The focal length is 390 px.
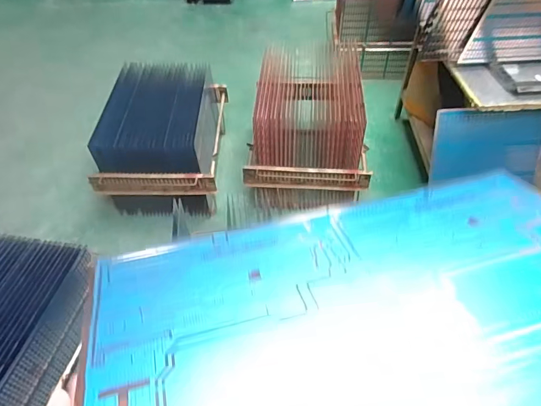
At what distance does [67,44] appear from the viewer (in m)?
2.151

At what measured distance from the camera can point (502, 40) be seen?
1.012m

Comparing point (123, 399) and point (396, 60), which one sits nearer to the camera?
point (123, 399)

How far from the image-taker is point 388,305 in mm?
346

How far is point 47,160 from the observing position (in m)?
1.653

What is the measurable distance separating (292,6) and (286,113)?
4.548 ft

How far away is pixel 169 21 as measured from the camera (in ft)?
7.348

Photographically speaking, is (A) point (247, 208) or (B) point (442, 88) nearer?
(B) point (442, 88)

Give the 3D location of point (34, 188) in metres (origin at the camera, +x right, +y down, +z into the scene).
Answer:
(-0.939, -0.058, 1.548)

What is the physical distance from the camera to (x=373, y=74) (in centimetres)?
182.2

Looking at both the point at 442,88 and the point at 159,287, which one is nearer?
the point at 159,287

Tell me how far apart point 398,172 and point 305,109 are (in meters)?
0.525

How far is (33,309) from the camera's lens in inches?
31.55

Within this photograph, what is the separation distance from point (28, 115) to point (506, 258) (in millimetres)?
2021

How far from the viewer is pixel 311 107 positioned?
1.159m

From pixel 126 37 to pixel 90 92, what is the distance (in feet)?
1.436

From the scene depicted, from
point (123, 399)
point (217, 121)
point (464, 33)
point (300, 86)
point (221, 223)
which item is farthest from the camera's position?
point (217, 121)

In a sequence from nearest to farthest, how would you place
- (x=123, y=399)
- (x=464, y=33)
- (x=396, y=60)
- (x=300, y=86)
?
(x=123, y=399), (x=464, y=33), (x=300, y=86), (x=396, y=60)

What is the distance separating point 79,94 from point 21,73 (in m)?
0.323

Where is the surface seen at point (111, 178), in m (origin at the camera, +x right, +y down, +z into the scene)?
(-0.483, -0.074, 1.181)

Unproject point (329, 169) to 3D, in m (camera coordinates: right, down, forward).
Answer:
(0.182, -0.104, 1.192)

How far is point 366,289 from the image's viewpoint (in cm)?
36.0

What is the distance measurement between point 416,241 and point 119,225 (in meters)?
1.148
